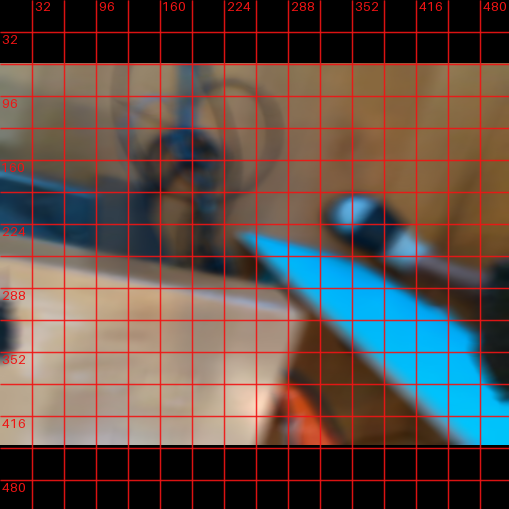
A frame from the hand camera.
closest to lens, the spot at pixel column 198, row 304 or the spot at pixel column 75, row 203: The spot at pixel column 198, row 304.
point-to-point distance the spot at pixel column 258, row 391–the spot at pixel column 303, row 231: 333 mm.
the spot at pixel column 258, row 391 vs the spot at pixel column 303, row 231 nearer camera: The spot at pixel column 258, row 391.
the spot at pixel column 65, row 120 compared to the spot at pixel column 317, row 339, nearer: The spot at pixel column 65, row 120.
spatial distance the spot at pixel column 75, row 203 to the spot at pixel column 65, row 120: 96 mm.
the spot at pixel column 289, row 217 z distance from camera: 596 mm.
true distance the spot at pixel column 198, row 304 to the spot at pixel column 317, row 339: 410 mm.
